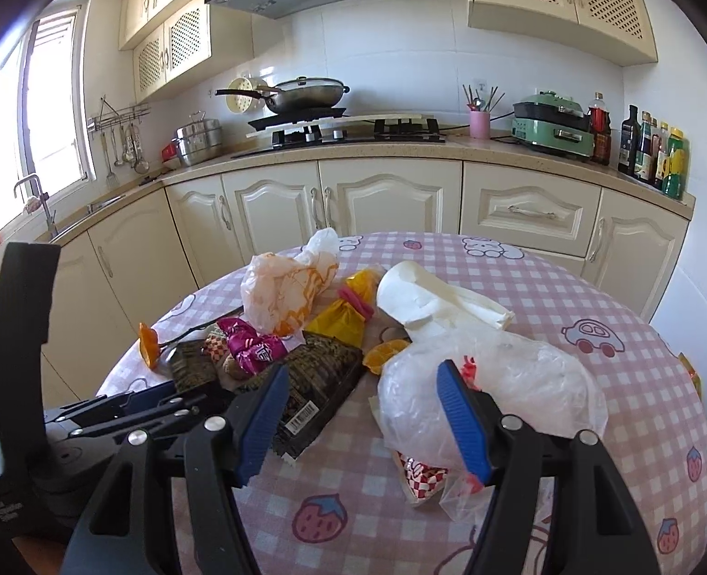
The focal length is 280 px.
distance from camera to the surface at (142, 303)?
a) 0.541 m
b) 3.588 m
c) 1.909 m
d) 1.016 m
d) 1.016 m
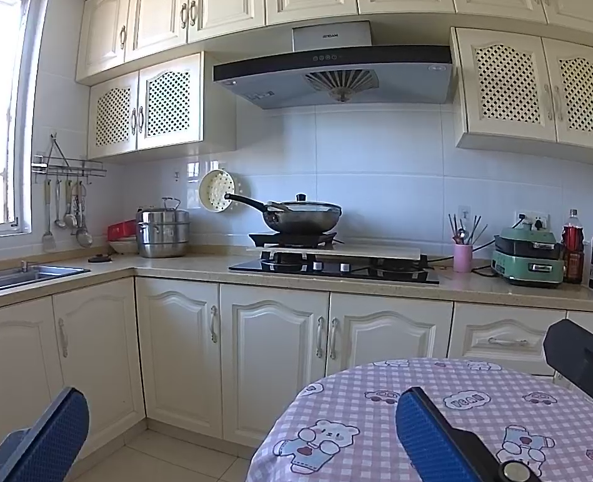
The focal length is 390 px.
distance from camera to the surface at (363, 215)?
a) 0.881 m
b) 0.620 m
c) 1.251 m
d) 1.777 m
d) 1.777 m
